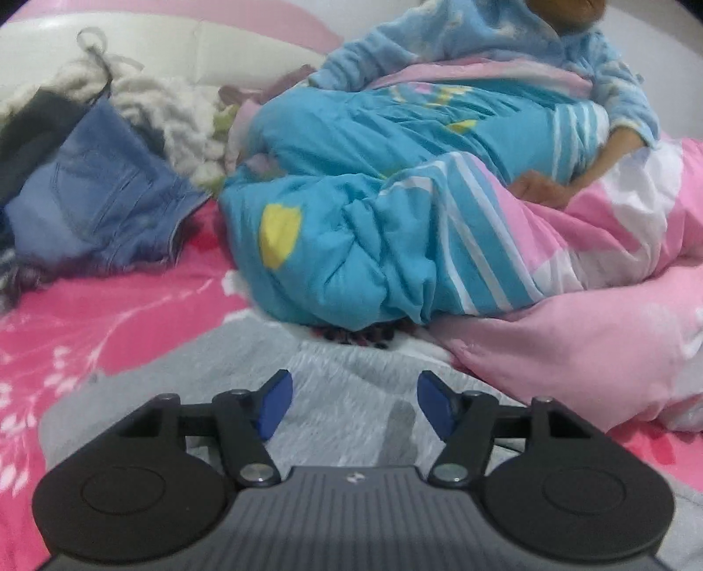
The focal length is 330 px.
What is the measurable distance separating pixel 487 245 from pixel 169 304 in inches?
10.28

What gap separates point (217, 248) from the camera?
0.34 meters

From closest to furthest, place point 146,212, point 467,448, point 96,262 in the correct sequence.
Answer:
point 467,448 → point 96,262 → point 146,212

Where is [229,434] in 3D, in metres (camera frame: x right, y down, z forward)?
(-0.032, 0.035, 0.076)

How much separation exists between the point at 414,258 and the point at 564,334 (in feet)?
0.46

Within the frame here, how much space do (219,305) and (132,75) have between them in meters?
0.38

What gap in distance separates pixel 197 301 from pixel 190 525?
0.25 metres

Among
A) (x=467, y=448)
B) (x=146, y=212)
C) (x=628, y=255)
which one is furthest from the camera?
(x=146, y=212)

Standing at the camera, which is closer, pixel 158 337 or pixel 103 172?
pixel 158 337

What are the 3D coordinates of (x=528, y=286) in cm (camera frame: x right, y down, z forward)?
(13.7, -1.0, 23.1)

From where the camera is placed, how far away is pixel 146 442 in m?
0.06

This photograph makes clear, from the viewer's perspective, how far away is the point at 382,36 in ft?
1.15

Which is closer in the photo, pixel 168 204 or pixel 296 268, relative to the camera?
pixel 296 268

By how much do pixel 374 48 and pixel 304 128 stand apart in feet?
0.71

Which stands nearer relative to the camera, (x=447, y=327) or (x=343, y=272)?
(x=343, y=272)

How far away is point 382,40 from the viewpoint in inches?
13.84

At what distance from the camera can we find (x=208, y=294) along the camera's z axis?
0.28m

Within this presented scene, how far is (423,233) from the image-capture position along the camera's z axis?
0.21 metres

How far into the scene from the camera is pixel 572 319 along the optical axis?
0.22m

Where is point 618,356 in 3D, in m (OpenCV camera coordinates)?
(0.212, 0.047, 0.195)

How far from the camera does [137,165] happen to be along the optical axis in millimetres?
306

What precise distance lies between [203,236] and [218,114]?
29.7cm

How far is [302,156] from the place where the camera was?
0.29 metres
